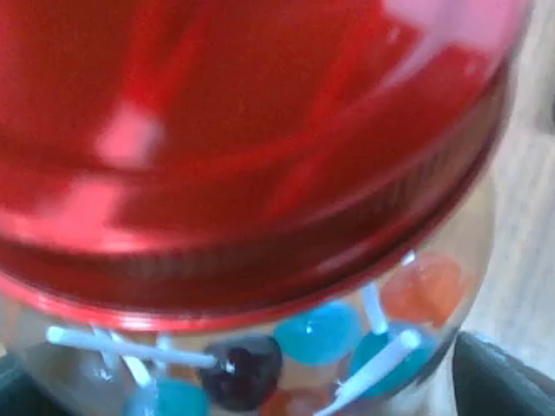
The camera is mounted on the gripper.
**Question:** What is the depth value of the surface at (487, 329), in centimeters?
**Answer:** I'd say 17.4 cm.

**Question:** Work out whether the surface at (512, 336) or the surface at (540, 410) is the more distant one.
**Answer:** That would be the surface at (512, 336).

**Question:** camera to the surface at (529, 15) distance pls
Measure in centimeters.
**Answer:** That's 23.3 cm.

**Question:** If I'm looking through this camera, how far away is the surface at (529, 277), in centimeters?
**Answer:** That's 18.1 cm.

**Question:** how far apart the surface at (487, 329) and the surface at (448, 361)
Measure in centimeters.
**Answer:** Roughly 1.5 cm in a straight line.

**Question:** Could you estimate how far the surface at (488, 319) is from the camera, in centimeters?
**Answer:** 17.5 cm from the camera.

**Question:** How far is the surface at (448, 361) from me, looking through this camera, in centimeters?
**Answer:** I'd estimate 16.9 cm.

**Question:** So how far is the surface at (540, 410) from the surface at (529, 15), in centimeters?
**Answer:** Roughly 17.7 cm in a straight line.

